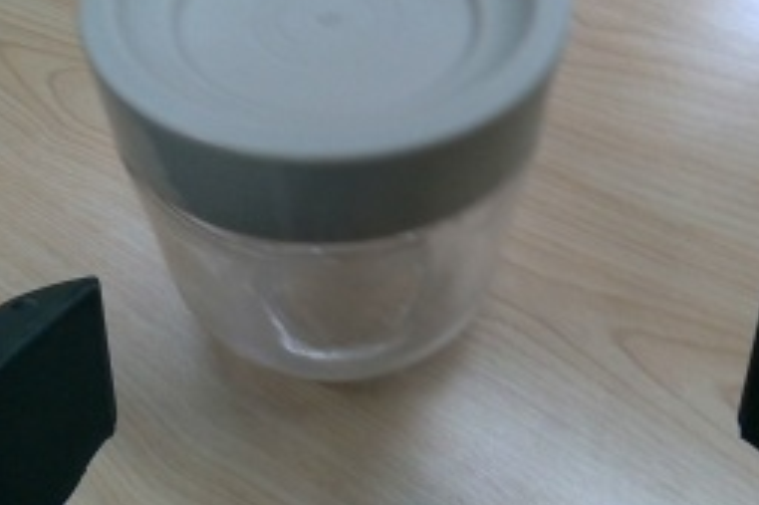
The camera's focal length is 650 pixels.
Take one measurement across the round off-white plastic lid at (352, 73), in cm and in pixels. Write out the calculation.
Actual size ≈ 6.5 cm
Edges: (97, 73), (551, 73)
Size in the image = 551 - 97 = 454 px
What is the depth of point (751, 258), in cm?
18.1
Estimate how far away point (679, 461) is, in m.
0.150
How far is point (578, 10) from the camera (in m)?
0.243
